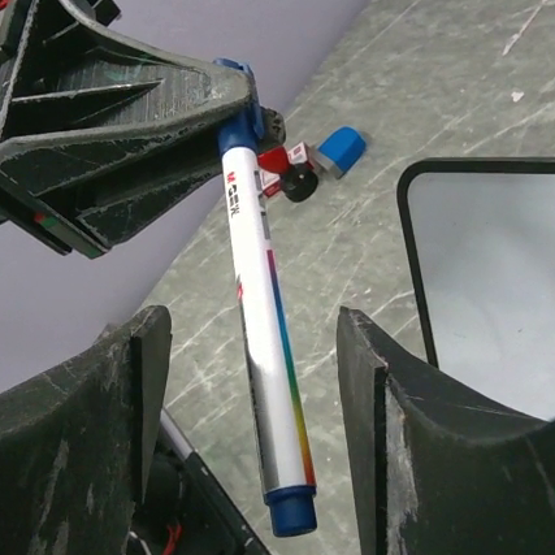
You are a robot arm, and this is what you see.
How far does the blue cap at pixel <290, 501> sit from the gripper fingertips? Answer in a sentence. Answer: From the end effector fingertips to the blue cap at pixel <290, 501> it is 5.2 cm.
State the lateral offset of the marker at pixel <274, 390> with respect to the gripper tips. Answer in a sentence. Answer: The horizontal offset in the image from the tool tip to the marker at pixel <274, 390> is 0.6 cm right.
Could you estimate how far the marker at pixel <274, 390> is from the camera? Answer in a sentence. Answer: The z-distance from the camera to the marker at pixel <274, 390> is 11.8 cm.
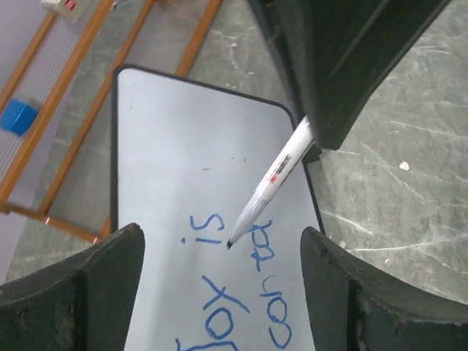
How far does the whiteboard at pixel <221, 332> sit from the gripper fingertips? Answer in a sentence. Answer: From the end effector fingertips to the whiteboard at pixel <221, 332> it is 14.1 cm.
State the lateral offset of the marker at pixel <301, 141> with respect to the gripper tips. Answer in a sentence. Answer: The horizontal offset in the image from the tool tip to the marker at pixel <301, 141> is 3.6 cm right.
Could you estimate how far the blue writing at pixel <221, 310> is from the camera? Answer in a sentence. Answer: The z-distance from the camera to the blue writing at pixel <221, 310> is 26.9 cm.
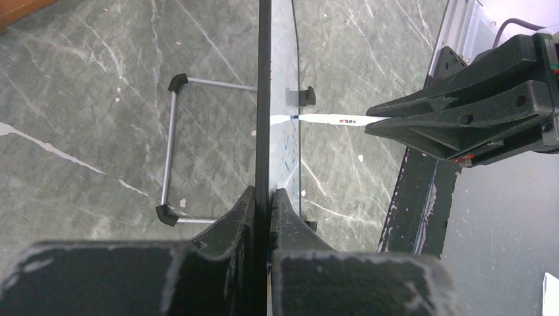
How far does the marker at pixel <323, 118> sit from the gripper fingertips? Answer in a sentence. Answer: From the end effector fingertips to the marker at pixel <323, 118> it is 13.7 cm.
